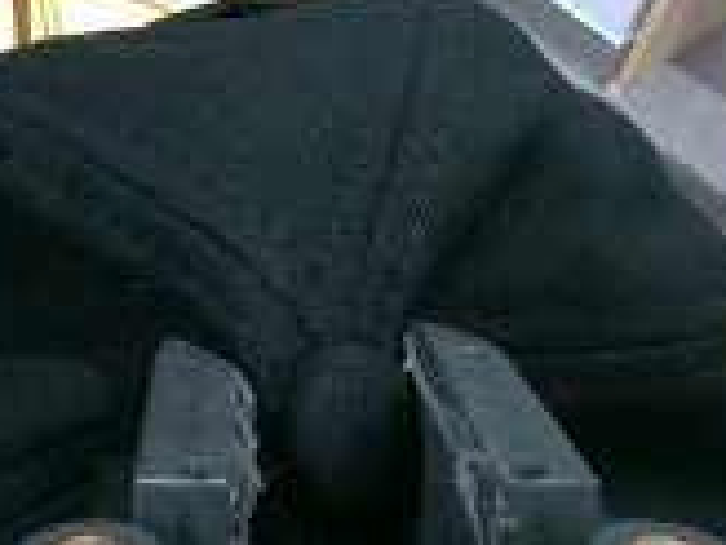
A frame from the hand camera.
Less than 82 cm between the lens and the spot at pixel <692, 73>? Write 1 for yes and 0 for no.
0
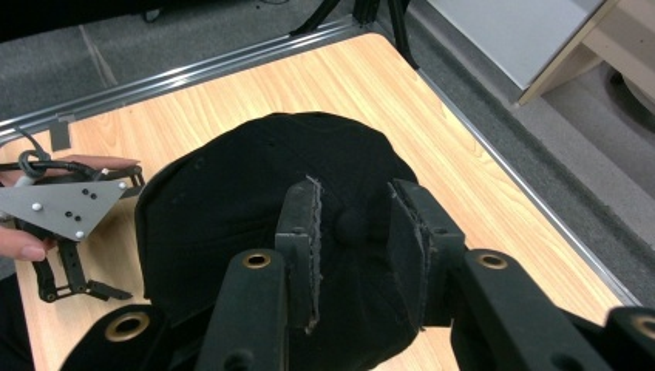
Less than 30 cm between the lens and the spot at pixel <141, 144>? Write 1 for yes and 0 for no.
0
